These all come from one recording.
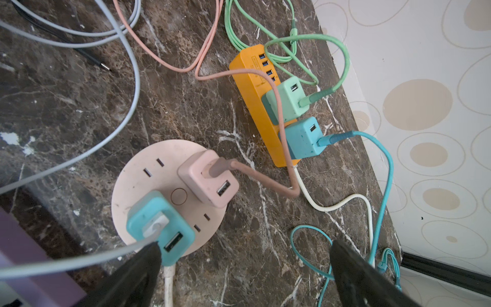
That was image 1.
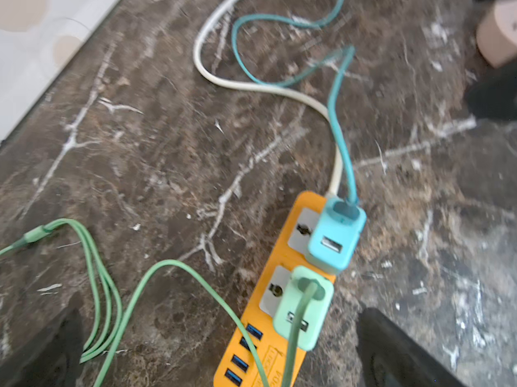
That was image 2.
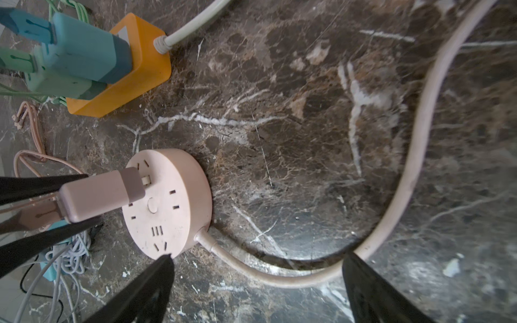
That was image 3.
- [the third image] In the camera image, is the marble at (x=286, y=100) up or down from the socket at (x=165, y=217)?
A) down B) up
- B)
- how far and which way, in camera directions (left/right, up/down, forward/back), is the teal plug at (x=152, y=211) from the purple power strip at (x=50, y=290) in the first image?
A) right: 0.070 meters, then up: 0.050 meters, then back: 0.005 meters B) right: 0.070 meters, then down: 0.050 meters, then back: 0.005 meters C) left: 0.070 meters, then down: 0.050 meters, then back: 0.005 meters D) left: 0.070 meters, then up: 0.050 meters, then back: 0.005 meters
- A)
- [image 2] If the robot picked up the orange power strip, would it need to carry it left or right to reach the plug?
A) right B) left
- A)
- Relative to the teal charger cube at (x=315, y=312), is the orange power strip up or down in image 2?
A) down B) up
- A)
